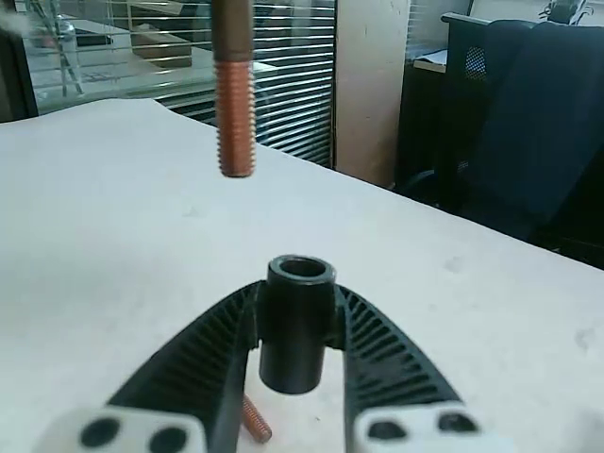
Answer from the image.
point column 276, row 328 / the black sleeve near column 294, row 331 distance (m): 0.006
farther target (point column 516, row 110, the black sleeve near column 294, row 331): point column 516, row 110
farther of point column 518, row 308 and point column 543, row 390: point column 518, row 308
